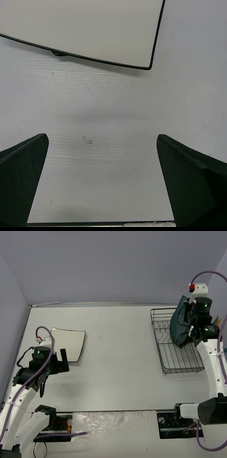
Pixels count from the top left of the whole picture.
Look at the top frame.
how far ahead of the gripper tips is the white square plate at <78, 28> along its axis
(Unit: mm) Roughly is fine. Just the number.
162
teleop check: sideways distance from claw to the white square plate at <78, 28>? (Unit: mm) Roughly is fine. Just the number. Positive means right.
-36
